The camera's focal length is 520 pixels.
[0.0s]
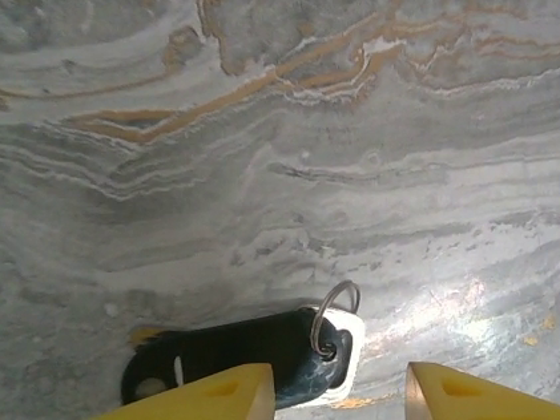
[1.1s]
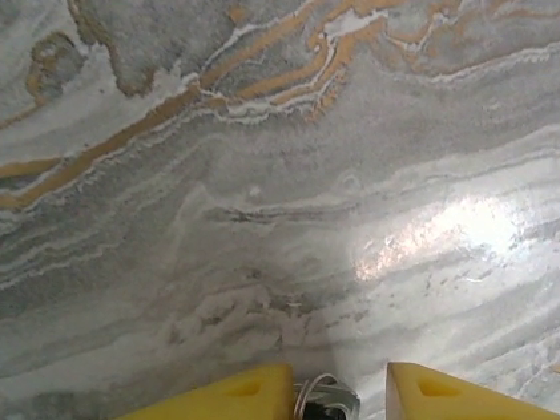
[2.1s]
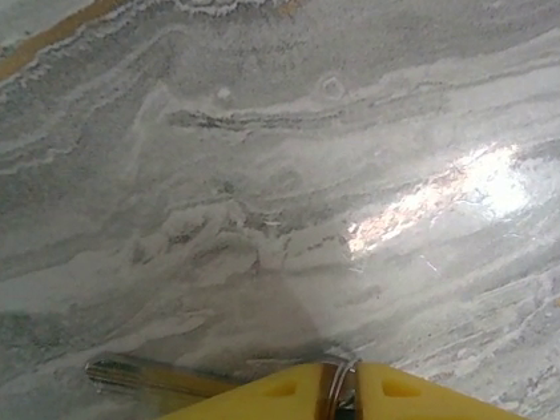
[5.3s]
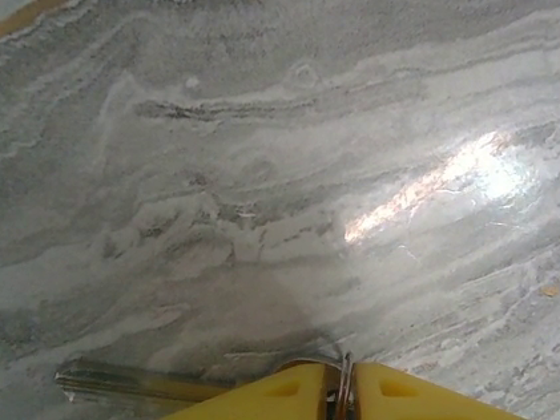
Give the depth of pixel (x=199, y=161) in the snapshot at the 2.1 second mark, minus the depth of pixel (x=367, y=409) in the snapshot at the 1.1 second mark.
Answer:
-2.3 cm.
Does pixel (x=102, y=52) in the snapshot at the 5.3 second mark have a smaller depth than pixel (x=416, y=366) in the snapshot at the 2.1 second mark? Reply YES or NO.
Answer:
YES.
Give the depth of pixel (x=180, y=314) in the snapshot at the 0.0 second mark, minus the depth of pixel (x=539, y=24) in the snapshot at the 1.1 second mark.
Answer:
2.2 cm.
